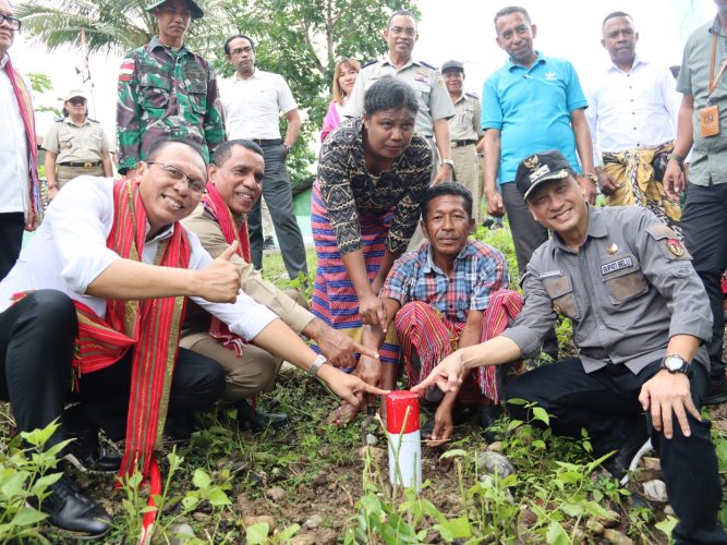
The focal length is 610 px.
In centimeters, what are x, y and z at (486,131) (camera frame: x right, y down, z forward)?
(92, -105, 456)

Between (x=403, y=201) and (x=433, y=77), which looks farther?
(x=433, y=77)

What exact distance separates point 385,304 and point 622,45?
2892mm

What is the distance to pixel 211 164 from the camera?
3.55 metres

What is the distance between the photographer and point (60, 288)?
2.53 m

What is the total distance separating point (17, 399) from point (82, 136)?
20.6 ft

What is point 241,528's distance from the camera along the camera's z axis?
2367mm

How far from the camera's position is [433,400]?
3.34 m

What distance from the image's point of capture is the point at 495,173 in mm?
4506

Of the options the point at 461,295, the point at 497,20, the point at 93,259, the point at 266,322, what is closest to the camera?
the point at 93,259

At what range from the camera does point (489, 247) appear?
347 cm

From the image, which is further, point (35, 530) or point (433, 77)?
point (433, 77)

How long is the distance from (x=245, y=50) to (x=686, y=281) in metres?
4.85

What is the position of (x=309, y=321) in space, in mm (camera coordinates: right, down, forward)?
(-275, 244, 3078)

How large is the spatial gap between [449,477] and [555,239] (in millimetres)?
1219

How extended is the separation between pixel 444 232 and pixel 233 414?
1.48 metres

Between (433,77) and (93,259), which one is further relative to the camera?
(433,77)

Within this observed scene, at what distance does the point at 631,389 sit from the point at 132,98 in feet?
11.9

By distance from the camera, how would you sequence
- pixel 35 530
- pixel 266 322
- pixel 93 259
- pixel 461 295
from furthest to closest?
pixel 461 295 > pixel 266 322 > pixel 93 259 > pixel 35 530

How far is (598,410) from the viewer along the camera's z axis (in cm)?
282

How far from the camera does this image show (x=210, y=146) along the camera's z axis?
187 inches

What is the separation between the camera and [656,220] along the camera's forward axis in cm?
273

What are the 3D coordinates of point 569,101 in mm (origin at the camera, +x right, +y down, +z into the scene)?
(1475, -1221, 4390)
